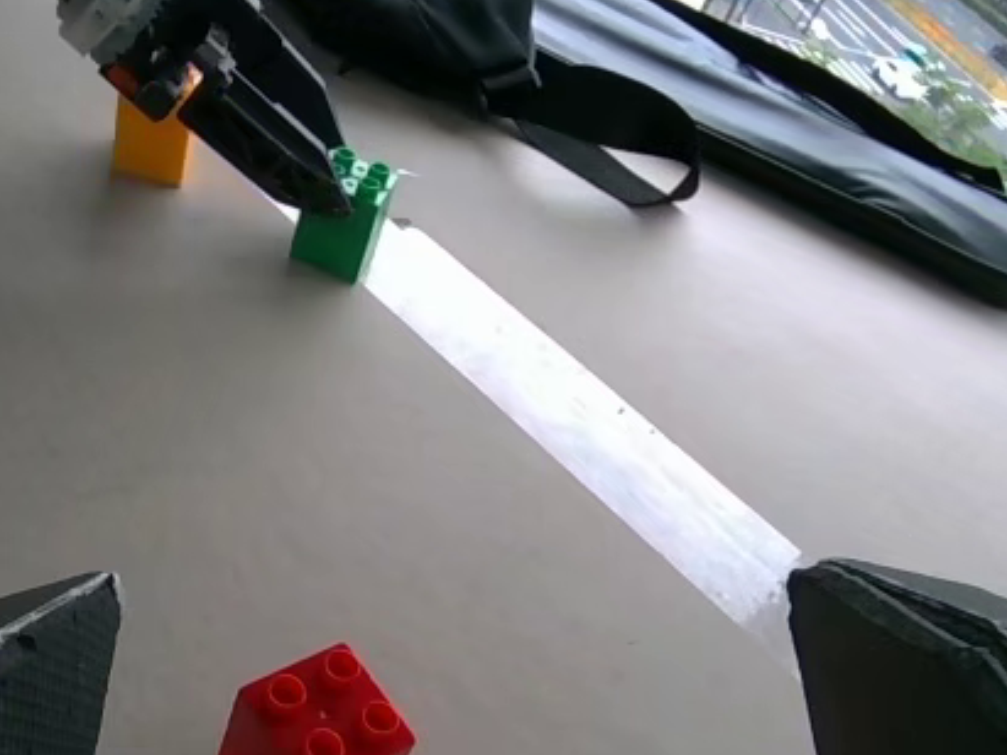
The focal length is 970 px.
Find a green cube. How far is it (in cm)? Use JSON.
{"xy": [336, 246], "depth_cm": 38.1}
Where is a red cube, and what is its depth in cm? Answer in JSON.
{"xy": [317, 743], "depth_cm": 20.0}
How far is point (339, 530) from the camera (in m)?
0.290
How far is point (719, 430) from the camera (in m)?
0.384
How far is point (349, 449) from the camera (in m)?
0.318
